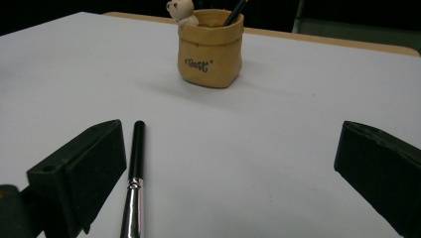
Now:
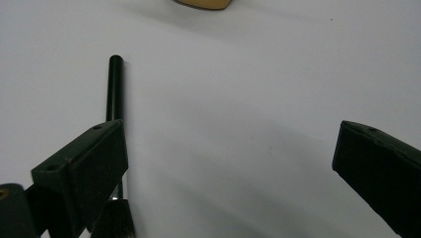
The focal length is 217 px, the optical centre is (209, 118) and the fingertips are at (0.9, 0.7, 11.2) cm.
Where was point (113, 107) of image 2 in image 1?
[135, 163]
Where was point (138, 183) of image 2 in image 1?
[154, 233]
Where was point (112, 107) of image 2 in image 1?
[135, 163]
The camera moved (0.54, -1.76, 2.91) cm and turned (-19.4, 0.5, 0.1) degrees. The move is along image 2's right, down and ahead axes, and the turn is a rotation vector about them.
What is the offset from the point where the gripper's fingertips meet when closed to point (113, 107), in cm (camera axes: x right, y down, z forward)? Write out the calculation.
Same point in image 1: (135, 163)
Lens distortion: small
Corrected for the turn = (135, 163) rotated by (19.4, -0.5, -0.1) degrees = (134, 89)
Shift in x = 134 - 113 = 21 px
Pixels from centre = 134 - 209 = -75 px
Depth = (focal length · move right - pixels from centre · move ahead) / shift = (217 · 0.54 - (-75) · 2.91) / 21 = (117.18 - (-218.25)) / 21 = 335.43 / 21 = 16.0 cm
Right of the camera = (x - centre x) · depth / focal length = (113 - 209) · 16.0 / 217 = -7.1 cm
Down from the camera = (y - centre y) · depth / focal length = (107 - 118) · 16.0 / 217 = -0.8 cm
Offset = (right, down, depth) - fingertips = (-7.1, -0.8, 16.0) - (0.9, 0.7, 11.2) = (-8.0, -1.5, 4.8) cm
Would closing now pinch that exact spot? no
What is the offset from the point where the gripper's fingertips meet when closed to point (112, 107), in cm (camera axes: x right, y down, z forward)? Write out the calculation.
Same point in image 1: (135, 163)
Lens distortion: small
Corrected for the turn = (135, 163) rotated by (19.4, -0.5, -0.1) degrees = (134, 89)
Shift in x = 134 - 112 = 22 px
Pixels from centre = 134 - 209 = -75 px
Depth = (focal length · move right - pixels from centre · move ahead) / shift = (217 · 0.54 - (-75) · 2.91) / 22 = (117.18 - (-218.25)) / 22 = 335.43 / 22 = 15.2 cm
Right of the camera = (x - centre x) · depth / focal length = (112 - 209) · 15.2 / 217 = -6.8 cm
Down from the camera = (y - centre y) · depth / focal length = (107 - 118) · 15.2 / 217 = -0.8 cm
Offset = (right, down, depth) - fingertips = (-6.8, -0.8, 15.2) - (0.9, 0.7, 11.2) = (-7.7, -1.5, 4.0) cm
Would closing now pinch that exact spot? no
